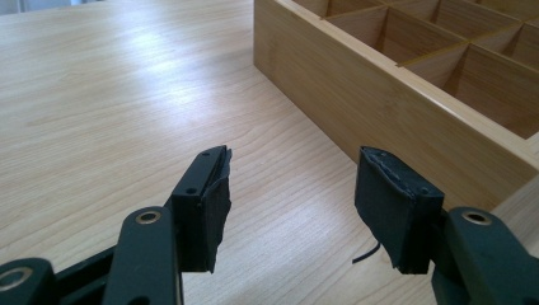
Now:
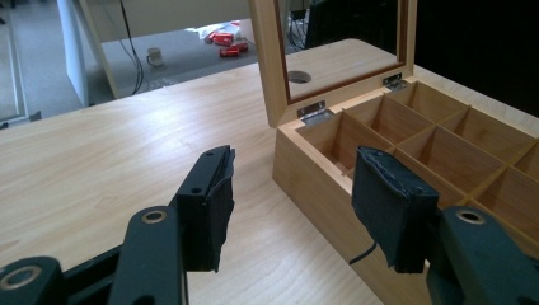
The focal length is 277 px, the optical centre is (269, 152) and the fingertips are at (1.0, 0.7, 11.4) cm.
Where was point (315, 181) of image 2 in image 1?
[293, 38]
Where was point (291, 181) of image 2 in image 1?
[270, 54]
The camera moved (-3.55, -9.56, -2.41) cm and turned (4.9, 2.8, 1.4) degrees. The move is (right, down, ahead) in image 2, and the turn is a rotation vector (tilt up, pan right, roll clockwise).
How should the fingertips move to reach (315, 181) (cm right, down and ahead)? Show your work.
Match in image 1: (293, 38)
Lens distortion: small
With the camera's turn undone = (293, 38) rotated by (-4.9, -2.8, -1.4) degrees = (276, 65)
Disparity in y = 65 − 181 = -116 px
Pixels from centre = 65 − 152 = -87 px
Depth = (focal length × move down − pixels from centre × move ahead) ÷ disparity = (277 × (-9.56) − (-87) × (-2.41)) ÷ (-116) = (-2648.12 − 209.67) ÷ (-116) = -2857.79 ÷ (-116) = 24.6 cm
Right of the camera = (x − centre x) × depth ÷ focal length = (315 − 269) × 24.6 ÷ 277 = 4.1 cm
Down from the camera = (y − centre y) × depth ÷ focal length = (181 − 152) × 24.6 ÷ 277 = 2.6 cm
From the fingertips = (right, down, depth) − fingertips = (4.1, 2.6, 24.6) − (1.0, 0.7, 11.4) = (3.1, 1.9, 13.2) cm
Between the fingers? no
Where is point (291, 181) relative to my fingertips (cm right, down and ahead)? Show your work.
Match in image 1: (270, 54)
Lens distortion: small
With the camera's turn undone = (270, 54) rotated by (-4.9, -2.8, -1.4) degrees = (255, 80)
Disparity in y = 80 − 181 = -101 px
Pixels from centre = 80 − 152 = -72 px
Depth = (focal length × move down − pixels from centre × move ahead) ÷ disparity = (277 × (-9.56) − (-72) × (-2.41)) ÷ (-101) = (-2648.12 − 173.52) ÷ (-101) = -2821.64 ÷ (-101) = 27.9 cm
Right of the camera = (x − centre x) × depth ÷ focal length = (291 − 269) × 27.9 ÷ 277 = 2.2 cm
Down from the camera = (y − centre y) × depth ÷ focal length = (181 − 152) × 27.9 ÷ 277 = 2.9 cm
From the fingertips = (right, down, depth) − fingertips = (2.2, 2.9, 27.9) − (1.0, 0.7, 11.4) = (1.2, 2.2, 16.5) cm
Between the fingers? no
